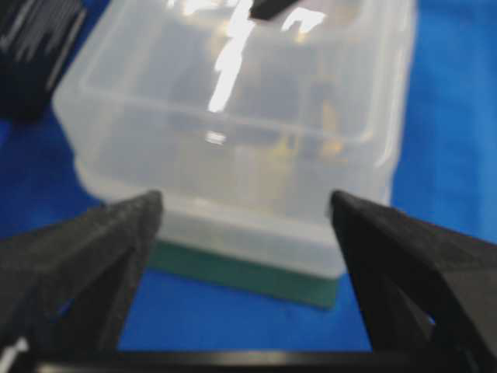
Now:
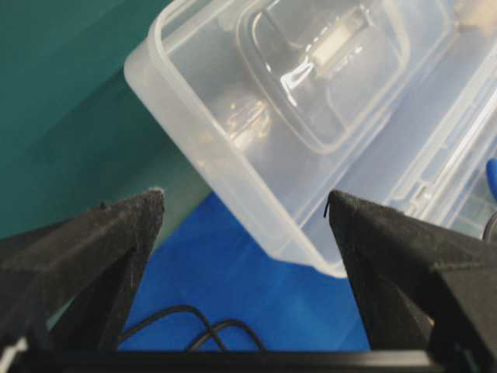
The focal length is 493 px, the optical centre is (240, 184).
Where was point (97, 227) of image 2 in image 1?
on the gripper
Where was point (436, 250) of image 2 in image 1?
on the gripper
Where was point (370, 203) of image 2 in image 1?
on the gripper
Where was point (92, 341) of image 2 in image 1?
on the gripper
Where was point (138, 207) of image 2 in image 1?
on the gripper
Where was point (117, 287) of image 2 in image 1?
on the gripper
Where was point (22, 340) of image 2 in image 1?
on the gripper
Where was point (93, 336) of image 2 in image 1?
on the gripper
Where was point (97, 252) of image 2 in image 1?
on the gripper
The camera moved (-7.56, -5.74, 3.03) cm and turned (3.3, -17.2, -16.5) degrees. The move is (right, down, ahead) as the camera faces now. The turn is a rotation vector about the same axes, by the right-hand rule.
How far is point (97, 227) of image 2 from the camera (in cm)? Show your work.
In image 1: it moves with the camera, so can't triangulate
Depth ~ 12.0 cm
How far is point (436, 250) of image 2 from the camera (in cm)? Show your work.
In image 1: it moves with the camera, so can't triangulate
Depth ~ 10.2 cm
